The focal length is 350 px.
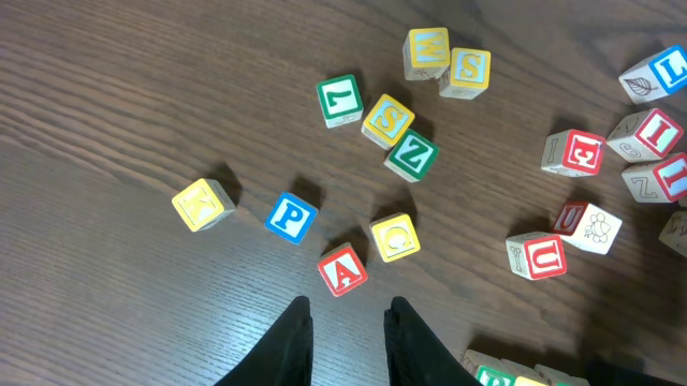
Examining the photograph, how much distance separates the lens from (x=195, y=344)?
290mm

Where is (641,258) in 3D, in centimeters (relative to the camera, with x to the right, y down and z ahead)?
(25.5, 5.7, 29.8)

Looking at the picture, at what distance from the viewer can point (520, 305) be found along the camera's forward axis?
0.968 feet

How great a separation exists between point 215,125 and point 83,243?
0.488 ft

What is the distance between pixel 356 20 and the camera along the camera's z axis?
299mm

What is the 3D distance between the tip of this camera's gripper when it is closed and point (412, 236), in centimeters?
17.7

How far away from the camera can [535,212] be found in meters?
0.297

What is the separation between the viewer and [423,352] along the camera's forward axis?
64 mm

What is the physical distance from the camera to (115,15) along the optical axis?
296 mm

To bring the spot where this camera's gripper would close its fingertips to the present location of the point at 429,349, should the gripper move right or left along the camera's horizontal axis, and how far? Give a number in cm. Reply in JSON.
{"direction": "right", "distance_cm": 1.7}

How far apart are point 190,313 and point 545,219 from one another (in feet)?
1.022

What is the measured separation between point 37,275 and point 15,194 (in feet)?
0.230

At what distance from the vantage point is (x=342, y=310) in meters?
0.292

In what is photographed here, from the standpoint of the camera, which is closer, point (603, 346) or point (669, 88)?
point (669, 88)

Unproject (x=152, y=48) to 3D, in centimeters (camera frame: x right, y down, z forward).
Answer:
(-16.5, -12.4, 29.5)

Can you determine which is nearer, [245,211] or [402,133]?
[402,133]

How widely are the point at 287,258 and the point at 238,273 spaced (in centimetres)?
4.2

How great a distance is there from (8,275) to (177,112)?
196mm

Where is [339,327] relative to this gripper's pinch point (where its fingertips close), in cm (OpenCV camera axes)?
(-0.4, 7.9, 19.7)

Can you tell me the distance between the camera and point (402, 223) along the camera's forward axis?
0.264 meters

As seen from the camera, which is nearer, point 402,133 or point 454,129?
point 402,133

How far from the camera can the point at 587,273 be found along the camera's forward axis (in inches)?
11.67

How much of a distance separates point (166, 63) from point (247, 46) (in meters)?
0.070

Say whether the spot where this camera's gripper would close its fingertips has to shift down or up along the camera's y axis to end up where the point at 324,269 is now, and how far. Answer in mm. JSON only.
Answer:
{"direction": "down", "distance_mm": 24}

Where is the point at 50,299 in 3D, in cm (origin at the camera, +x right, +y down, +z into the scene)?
(-24.7, 8.9, 28.9)
